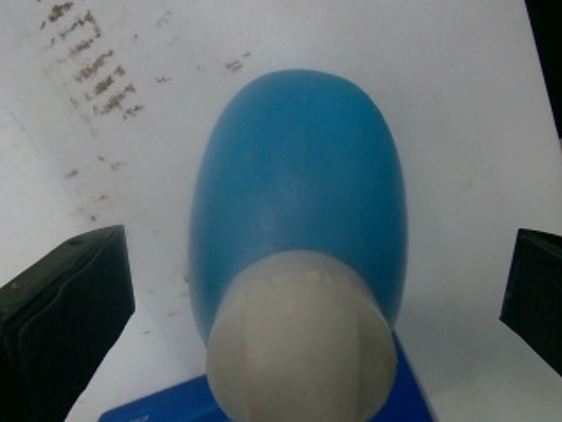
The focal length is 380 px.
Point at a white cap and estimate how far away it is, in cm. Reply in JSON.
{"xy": [301, 354], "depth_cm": 5.8}
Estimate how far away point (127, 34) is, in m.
0.219
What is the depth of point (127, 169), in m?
0.244
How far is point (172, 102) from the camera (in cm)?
23.1
